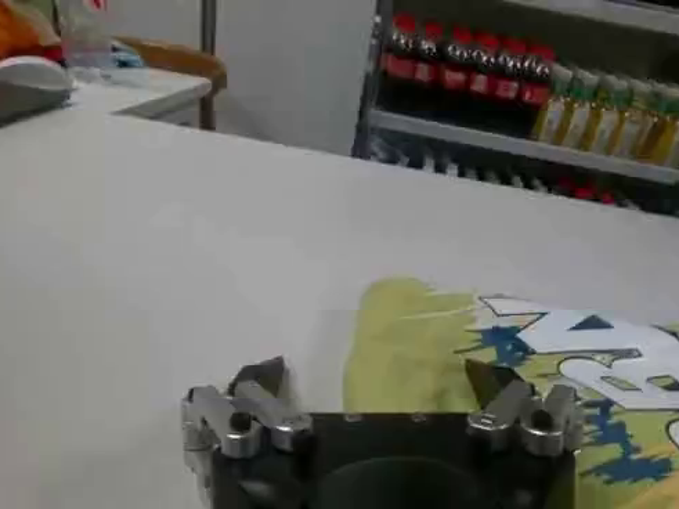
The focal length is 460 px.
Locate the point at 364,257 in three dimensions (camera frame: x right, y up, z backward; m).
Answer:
(0.019, -0.003, -0.351)

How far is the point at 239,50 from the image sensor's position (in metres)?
1.76

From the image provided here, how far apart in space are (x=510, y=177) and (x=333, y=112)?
753 mm

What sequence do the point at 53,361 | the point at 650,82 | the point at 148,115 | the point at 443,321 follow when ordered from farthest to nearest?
the point at 650,82 → the point at 148,115 → the point at 443,321 → the point at 53,361

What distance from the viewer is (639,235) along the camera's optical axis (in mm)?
496

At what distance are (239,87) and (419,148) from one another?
0.80m

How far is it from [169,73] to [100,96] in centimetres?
27.7

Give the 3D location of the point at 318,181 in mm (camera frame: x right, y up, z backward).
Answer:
(-22, 77, -486)

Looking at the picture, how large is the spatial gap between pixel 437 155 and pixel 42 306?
1.34 metres

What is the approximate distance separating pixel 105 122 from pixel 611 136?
1249mm

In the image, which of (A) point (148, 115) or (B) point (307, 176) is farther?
(A) point (148, 115)

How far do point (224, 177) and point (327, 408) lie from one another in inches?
11.91

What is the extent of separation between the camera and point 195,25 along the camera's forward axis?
1737mm

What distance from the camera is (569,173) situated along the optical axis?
143.1cm

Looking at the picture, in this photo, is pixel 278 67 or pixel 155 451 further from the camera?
pixel 278 67

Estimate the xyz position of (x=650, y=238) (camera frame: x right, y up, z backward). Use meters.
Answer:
(0.344, 0.018, -0.493)

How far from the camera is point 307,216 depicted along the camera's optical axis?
1.322 ft

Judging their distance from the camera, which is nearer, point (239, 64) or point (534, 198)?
point (534, 198)

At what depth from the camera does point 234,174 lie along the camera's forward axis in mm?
464

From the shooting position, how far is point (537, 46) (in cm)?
122.9

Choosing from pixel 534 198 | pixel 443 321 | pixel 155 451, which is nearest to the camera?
pixel 155 451

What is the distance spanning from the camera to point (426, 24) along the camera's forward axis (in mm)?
1280

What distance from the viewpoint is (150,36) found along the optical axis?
1776 millimetres
